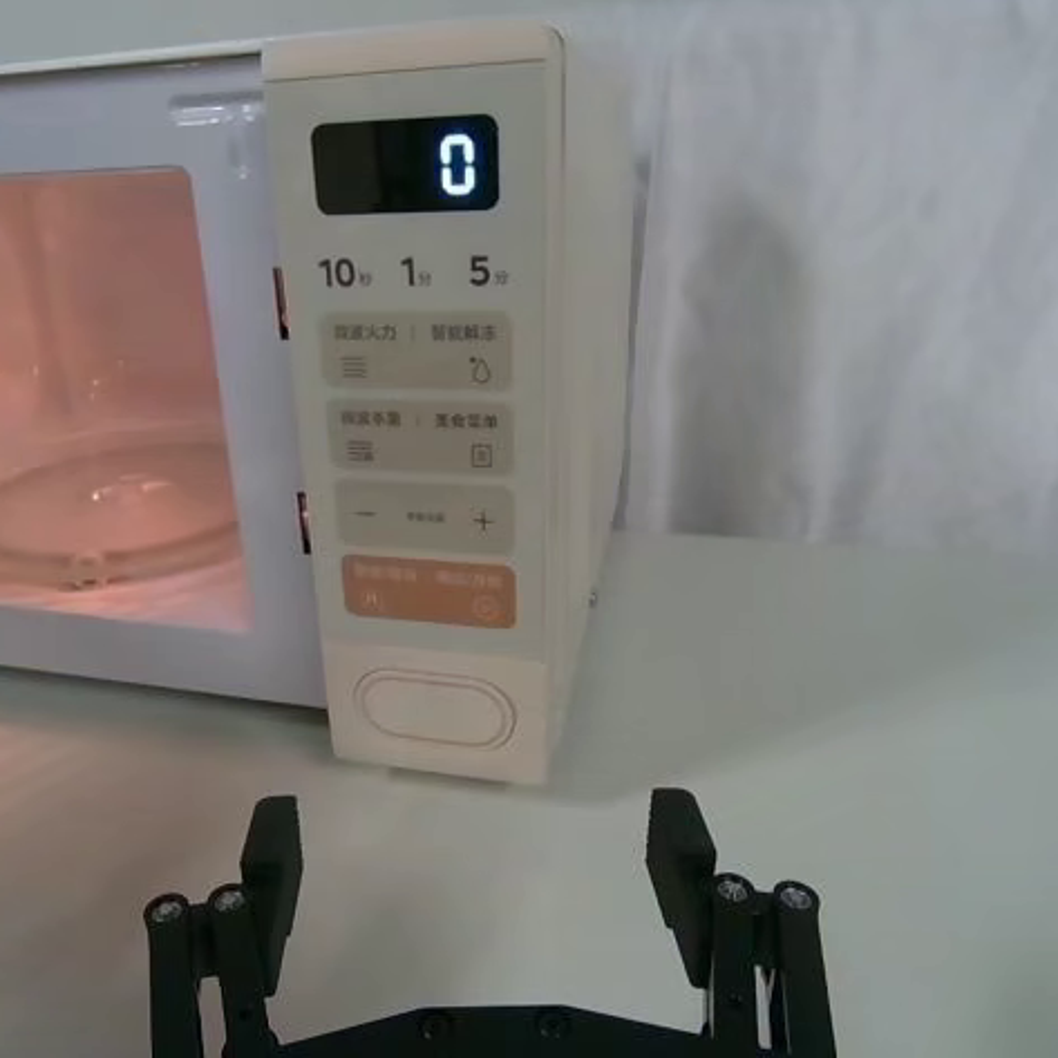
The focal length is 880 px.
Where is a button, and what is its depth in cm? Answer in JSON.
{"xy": [417, 705], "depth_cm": 31.1}
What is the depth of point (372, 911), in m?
0.281
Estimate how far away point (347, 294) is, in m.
0.258
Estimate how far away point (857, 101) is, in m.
0.498
